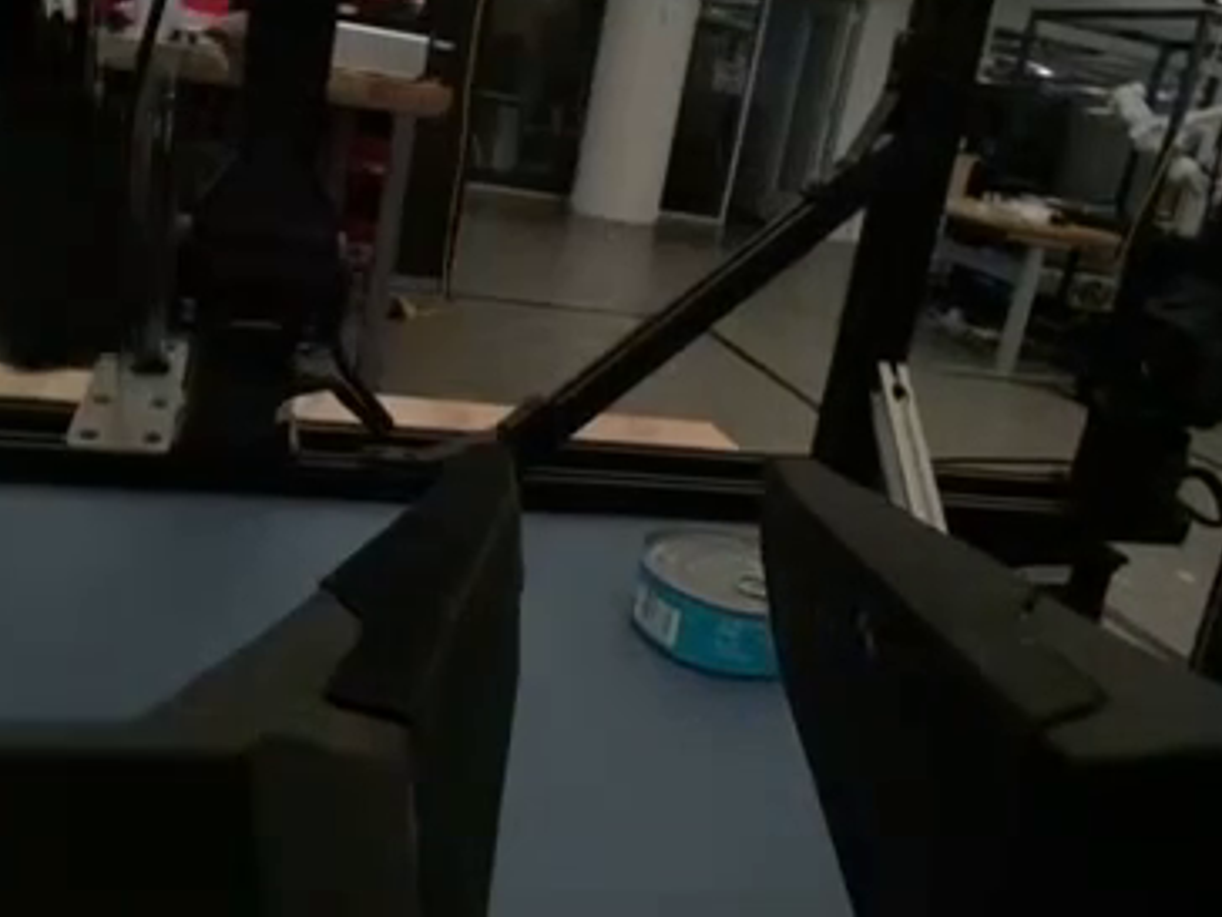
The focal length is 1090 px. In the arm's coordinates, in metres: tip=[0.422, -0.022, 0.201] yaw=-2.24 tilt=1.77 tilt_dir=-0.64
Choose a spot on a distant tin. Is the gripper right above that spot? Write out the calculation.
Distant tin: at (703, 599)
Going straight down, the gripper lands: below the image
Offset right in the image: about 0.075 m
Offset up in the image: about 0.345 m
Image right, in the arm's axes = (cos(yaw), sin(yaw)) = (cos(-2.24), sin(-2.24)) = (-0.620, -0.784)
Image up, in the arm's axes = (-sin(yaw), cos(yaw)) = (0.784, -0.620)
Move = offset right * image right + offset up * image up = 0.075 * (-0.620, -0.784) + 0.345 * (0.784, -0.620) = (0.224, -0.273) m
Target = tip + move = (0.422, -0.022) + (0.224, -0.273) = (0.646, -0.295) m
Distance to move = sqrt(0.224^2 + (-0.273)^2) = 0.353 m
Lined up (within 0.02 m)? 0.353 >= 0.02, so no
